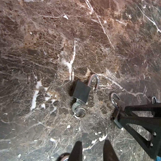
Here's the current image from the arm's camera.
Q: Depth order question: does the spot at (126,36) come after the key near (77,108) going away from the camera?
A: yes
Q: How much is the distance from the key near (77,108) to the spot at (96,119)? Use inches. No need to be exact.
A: Somewhere around 2 inches.
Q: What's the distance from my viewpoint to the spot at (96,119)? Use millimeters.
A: I'd estimate 234 millimeters.
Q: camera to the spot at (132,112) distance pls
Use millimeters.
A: It's roughly 268 millimeters from the lens.
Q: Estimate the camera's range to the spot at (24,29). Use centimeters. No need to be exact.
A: It's 18 centimeters away.
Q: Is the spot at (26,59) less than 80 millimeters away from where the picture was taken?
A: no
